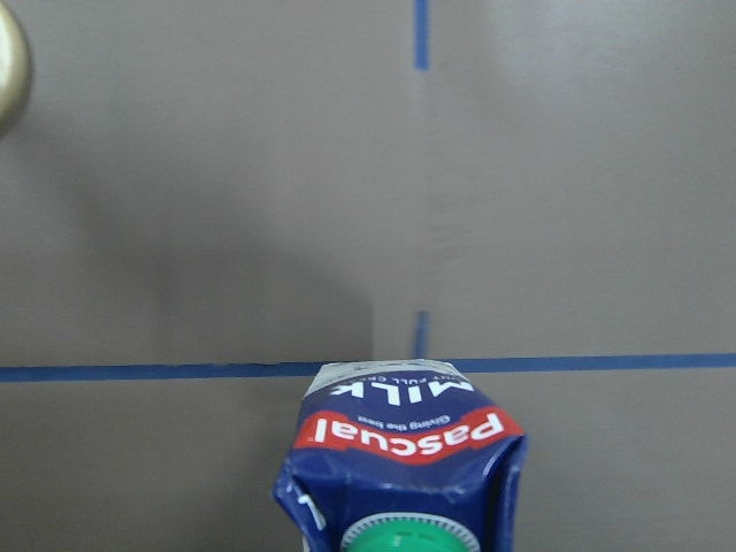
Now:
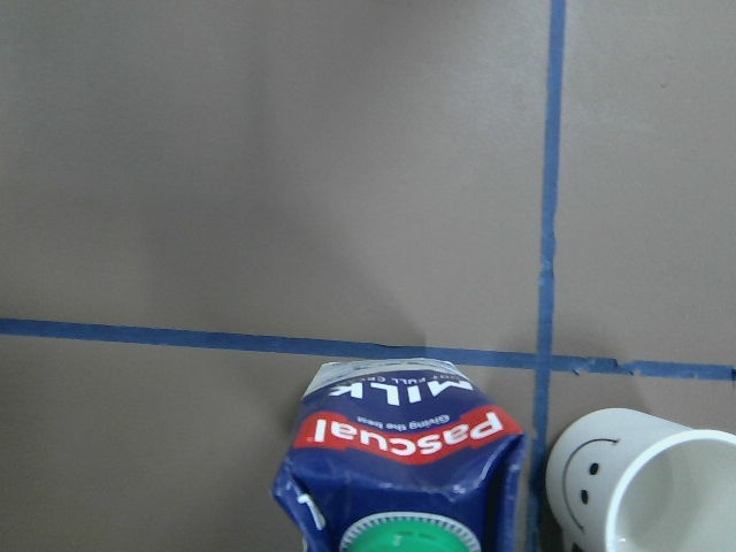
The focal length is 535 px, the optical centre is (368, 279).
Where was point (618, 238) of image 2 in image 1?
out of view
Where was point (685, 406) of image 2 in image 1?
out of view
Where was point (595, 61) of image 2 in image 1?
out of view
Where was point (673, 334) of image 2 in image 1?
out of view
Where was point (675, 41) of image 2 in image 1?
out of view
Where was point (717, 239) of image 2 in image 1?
out of view
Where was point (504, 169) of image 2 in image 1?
out of view
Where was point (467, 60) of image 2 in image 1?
out of view
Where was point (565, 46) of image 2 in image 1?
out of view
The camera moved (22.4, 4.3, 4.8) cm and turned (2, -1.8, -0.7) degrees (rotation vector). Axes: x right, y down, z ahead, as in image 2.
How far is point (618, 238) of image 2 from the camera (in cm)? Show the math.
Same point in image 1: out of view, so can't triangulate
Depth ≈ 33.3 cm
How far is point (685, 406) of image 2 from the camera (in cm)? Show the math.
Same point in image 1: out of view, so can't triangulate
Depth ≈ 33.0 cm
